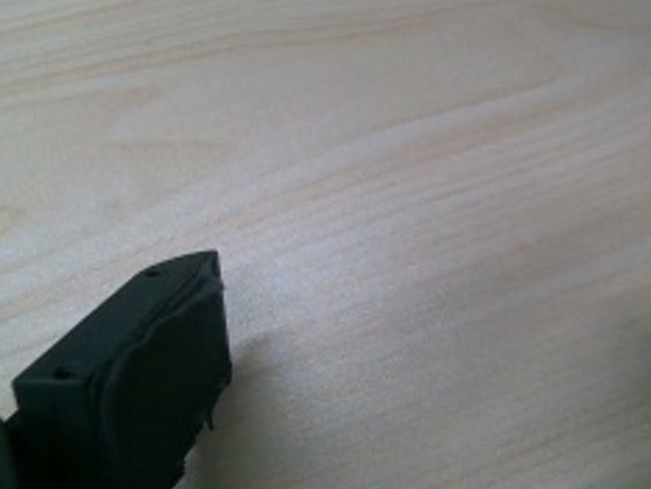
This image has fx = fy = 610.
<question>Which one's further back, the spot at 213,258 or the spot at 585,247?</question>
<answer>the spot at 585,247</answer>
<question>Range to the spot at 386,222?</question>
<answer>11.8 centimetres</answer>
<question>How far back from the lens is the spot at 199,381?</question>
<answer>8.1 centimetres</answer>
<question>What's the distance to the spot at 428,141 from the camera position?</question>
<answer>12.7 centimetres</answer>
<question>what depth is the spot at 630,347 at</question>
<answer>10.0 centimetres</answer>
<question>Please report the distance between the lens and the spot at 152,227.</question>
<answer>12.4 centimetres</answer>
